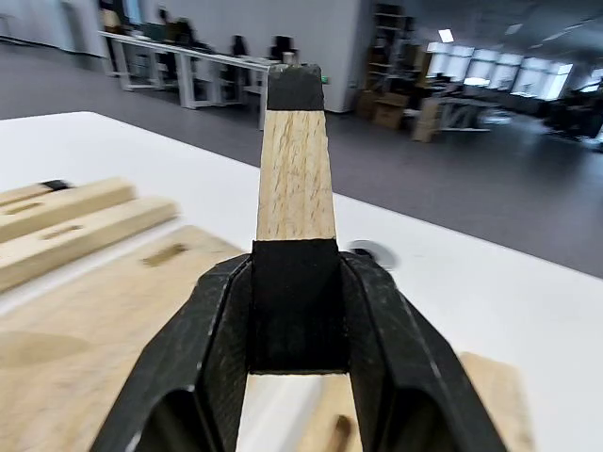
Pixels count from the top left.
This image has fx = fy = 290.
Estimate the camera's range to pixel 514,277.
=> Around 33.4 cm.
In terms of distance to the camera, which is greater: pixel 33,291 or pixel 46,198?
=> Farther: pixel 46,198
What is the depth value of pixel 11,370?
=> It's about 14.6 cm away.
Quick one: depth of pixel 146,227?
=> 30.6 cm from the camera.
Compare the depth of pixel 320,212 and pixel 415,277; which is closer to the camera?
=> It looks like pixel 320,212 is nearer.
